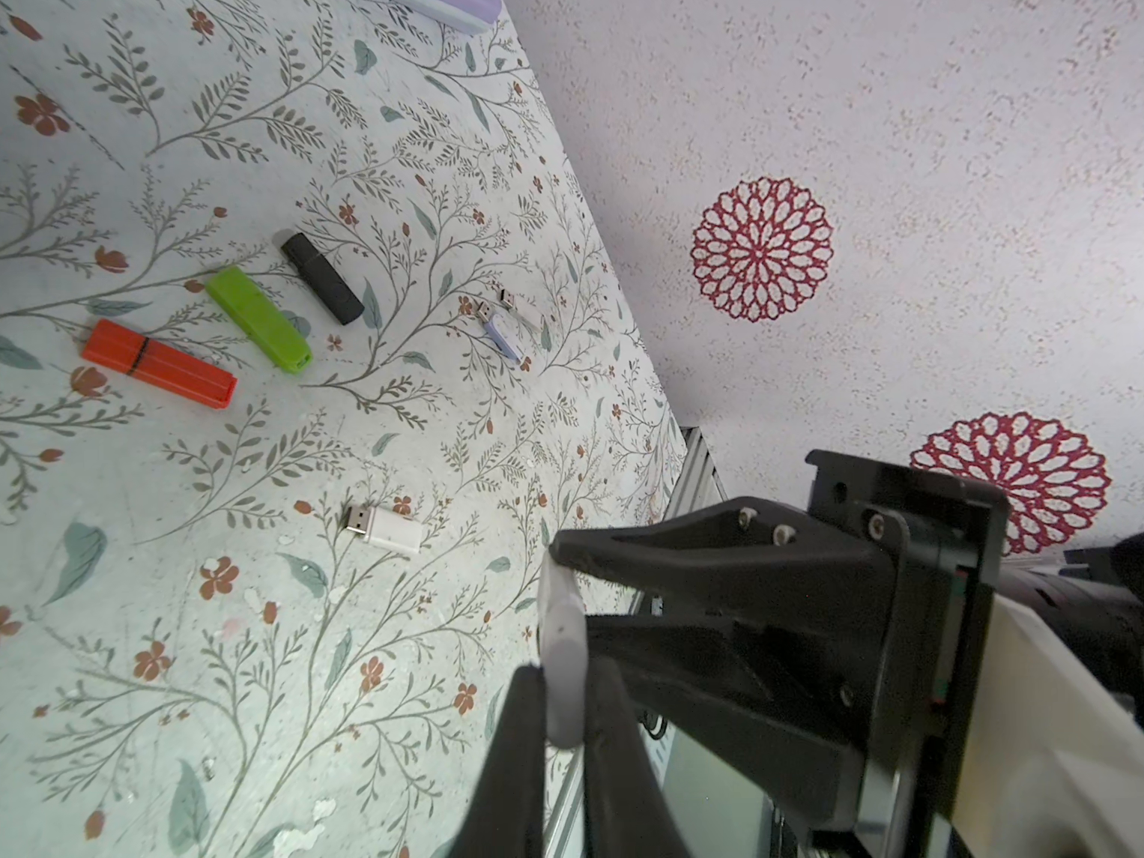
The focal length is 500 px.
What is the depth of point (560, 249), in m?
0.548
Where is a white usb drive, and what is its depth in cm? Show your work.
Position in the image: (374, 522)
Edges: (347, 512), (421, 542)
Apparent size = sqrt((421 - 347)**2 + (542 - 512)**2) = 80 px
True size ~ 4.6 cm
Distance from the camera = focal length * true size / apparent size = 500 * 4.6 / 80 = 28.8 cm
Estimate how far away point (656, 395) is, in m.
0.677
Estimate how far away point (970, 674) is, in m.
0.117
